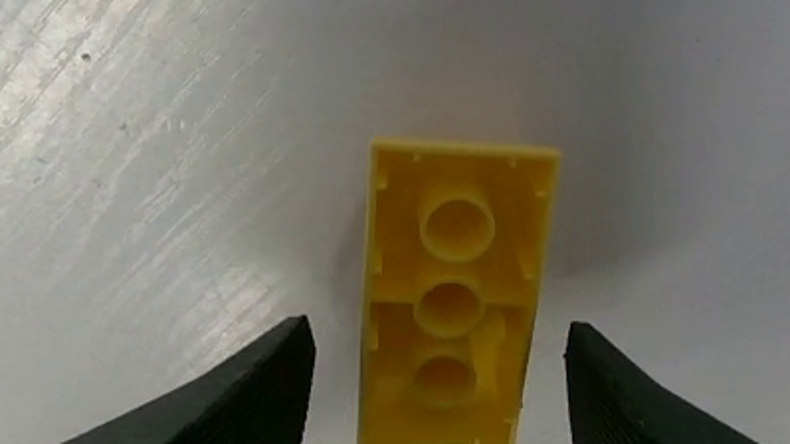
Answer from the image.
Give the lateral move that would center the gripper on the yellow brick near (458,211). In centimeters, please.
=> 0.4 cm to the right
i need the depth for the yellow brick near (458,211)
In centimeters, please.
=> about 13.0 cm
